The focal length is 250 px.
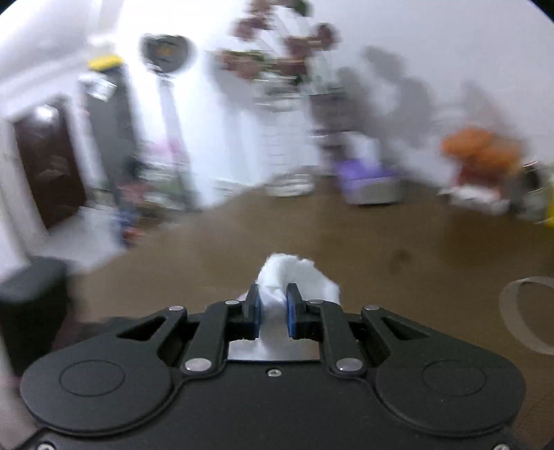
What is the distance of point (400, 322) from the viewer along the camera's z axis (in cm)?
7.4

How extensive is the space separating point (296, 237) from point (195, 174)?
1.332 m

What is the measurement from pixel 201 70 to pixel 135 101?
1.451 metres

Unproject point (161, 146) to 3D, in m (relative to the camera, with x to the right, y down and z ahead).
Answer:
(-0.911, -0.656, 1.894)

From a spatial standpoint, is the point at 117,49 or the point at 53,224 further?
the point at 53,224

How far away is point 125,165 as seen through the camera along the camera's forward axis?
2.357 m

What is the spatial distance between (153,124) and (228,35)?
1.281 meters

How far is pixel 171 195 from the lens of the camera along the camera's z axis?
6.015 feet

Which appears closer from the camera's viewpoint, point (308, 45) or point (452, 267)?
point (452, 267)

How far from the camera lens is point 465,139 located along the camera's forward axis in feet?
1.294

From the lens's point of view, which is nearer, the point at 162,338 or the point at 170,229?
the point at 162,338

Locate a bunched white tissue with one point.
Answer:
(294, 277)

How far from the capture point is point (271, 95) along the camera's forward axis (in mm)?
520

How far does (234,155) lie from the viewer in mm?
1231

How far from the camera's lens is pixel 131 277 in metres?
0.415

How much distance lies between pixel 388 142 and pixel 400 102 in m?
0.124

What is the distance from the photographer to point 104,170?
2333 millimetres

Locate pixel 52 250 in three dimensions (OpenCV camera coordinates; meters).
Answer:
(-2.829, 0.299, 2.378)
